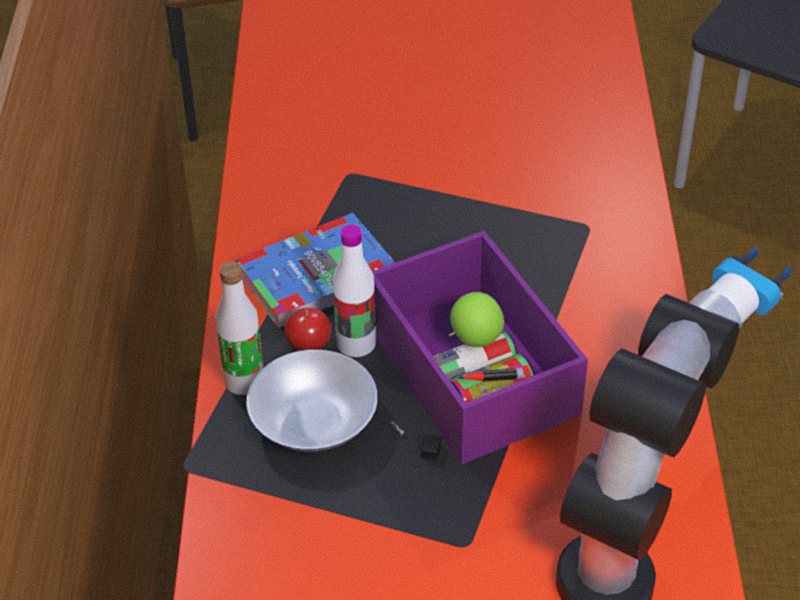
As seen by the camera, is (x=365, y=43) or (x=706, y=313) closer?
(x=706, y=313)

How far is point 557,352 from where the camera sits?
7.326 feet

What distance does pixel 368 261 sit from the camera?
8.004 feet

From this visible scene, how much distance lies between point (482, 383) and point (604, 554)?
365 millimetres

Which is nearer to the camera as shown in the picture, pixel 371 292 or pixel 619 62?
pixel 371 292

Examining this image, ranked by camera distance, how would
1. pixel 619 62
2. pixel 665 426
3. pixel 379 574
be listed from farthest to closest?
pixel 619 62
pixel 379 574
pixel 665 426

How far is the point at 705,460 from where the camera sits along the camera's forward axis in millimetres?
2189

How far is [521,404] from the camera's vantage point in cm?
216.0

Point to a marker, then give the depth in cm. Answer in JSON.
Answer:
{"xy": [495, 375], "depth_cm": 219.7}

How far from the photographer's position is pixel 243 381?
7.428 feet

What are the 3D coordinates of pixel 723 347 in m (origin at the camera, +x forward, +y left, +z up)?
(2.073, -0.436, -0.064)

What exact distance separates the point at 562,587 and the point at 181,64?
2.352m

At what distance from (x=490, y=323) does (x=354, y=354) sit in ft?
0.766

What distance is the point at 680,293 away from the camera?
7.952ft

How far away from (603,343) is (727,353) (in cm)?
27.4

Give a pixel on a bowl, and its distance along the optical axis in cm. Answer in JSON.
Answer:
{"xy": [312, 400], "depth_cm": 227.0}

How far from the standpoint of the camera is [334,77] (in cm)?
282.5

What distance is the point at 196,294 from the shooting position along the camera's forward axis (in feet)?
12.353

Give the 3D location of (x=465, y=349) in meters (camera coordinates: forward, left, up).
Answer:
(2.268, -0.096, -0.073)
